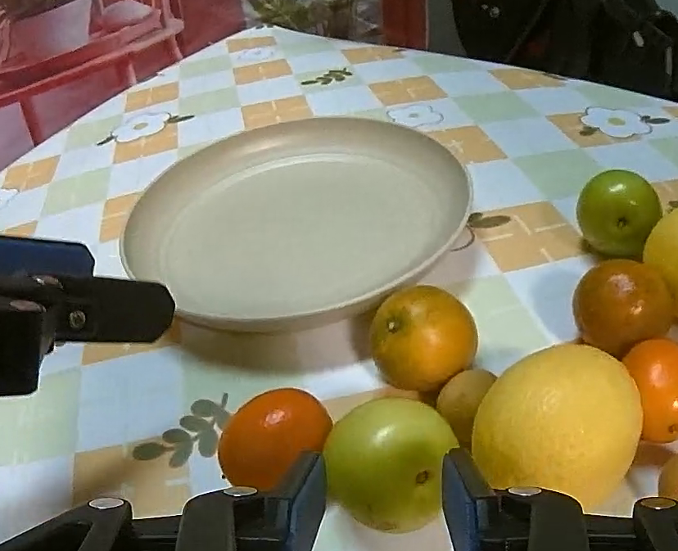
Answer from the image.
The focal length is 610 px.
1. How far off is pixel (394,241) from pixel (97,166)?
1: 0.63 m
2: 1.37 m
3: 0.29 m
3: 0.29 m
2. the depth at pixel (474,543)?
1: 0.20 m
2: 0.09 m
2: 0.09 m
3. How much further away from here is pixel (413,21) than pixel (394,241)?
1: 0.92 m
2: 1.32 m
1: 0.92 m
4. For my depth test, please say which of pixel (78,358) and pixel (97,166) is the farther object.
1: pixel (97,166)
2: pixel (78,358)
1: pixel (97,166)
